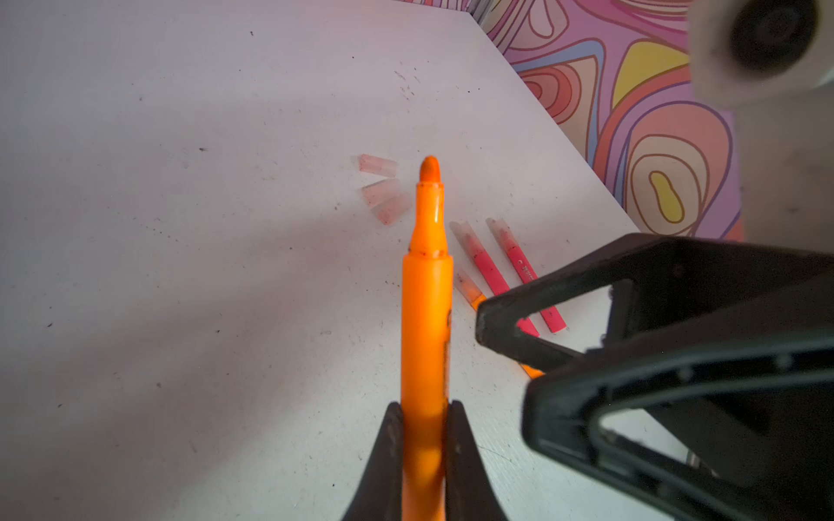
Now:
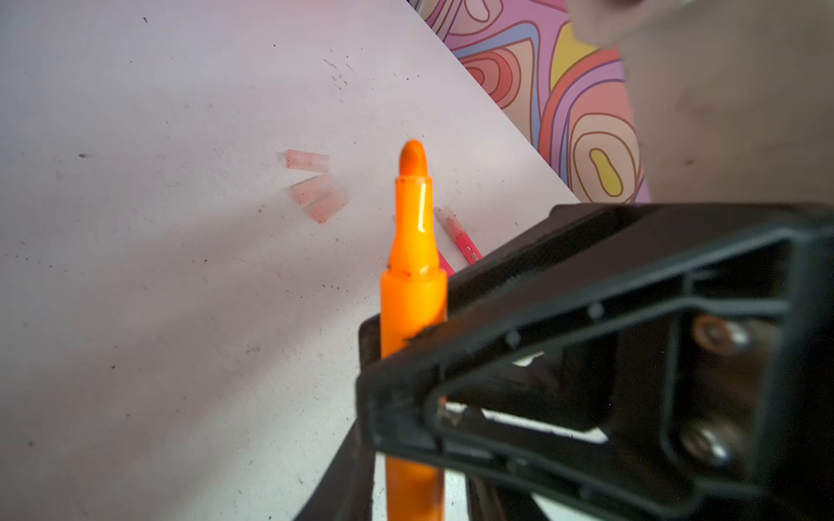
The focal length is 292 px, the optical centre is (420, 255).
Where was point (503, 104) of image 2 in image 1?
[560, 120]
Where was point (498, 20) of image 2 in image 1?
[562, 36]
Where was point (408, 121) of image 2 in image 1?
[467, 133]
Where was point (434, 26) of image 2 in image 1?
[495, 40]
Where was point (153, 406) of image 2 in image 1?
[246, 369]
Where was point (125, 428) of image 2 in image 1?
[225, 384]
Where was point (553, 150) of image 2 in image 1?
[609, 169]
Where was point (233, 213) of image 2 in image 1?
[314, 208]
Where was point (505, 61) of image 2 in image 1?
[566, 76]
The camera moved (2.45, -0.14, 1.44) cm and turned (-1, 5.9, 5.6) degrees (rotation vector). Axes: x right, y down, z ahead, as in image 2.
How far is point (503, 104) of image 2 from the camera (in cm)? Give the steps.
In image 1: (560, 120)
Lens distortion: small, but non-square pixels can throw off triangulation
Estimated depth ~ 60.9 cm
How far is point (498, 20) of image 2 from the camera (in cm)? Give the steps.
In image 1: (562, 36)
Lens distortion: small, but non-square pixels can throw off triangulation
Estimated depth ~ 55.5 cm
